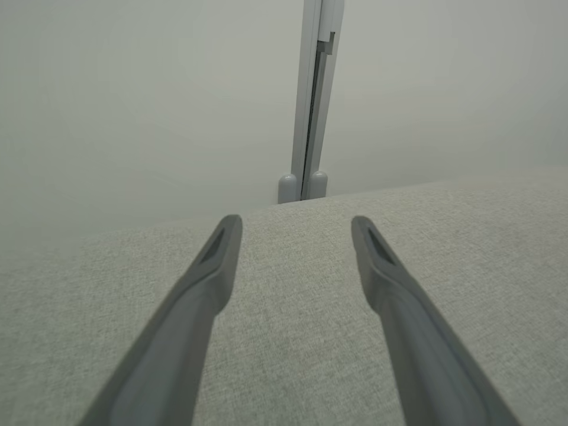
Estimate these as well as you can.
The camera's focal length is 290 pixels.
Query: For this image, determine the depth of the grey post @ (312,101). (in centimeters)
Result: 53.9 cm
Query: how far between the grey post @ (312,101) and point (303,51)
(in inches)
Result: 3.6 in
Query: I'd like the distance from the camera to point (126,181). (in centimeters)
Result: 51.8 cm
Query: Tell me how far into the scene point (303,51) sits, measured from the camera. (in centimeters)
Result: 47.1 cm
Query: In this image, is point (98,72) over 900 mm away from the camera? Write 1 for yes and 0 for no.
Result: 0
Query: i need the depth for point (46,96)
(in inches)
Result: 16.4 in
